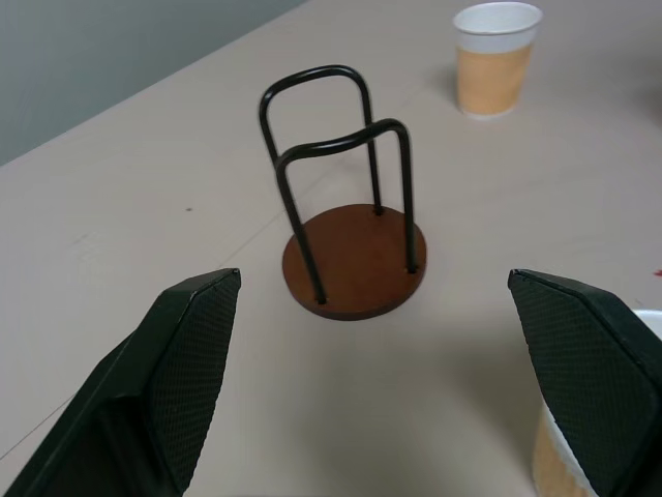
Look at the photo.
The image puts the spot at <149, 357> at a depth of 0.06 m.
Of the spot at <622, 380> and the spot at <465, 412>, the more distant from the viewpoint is the spot at <465, 412>.
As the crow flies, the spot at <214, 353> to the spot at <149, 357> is 0.02 m.
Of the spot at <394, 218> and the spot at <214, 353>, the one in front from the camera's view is the spot at <214, 353>.
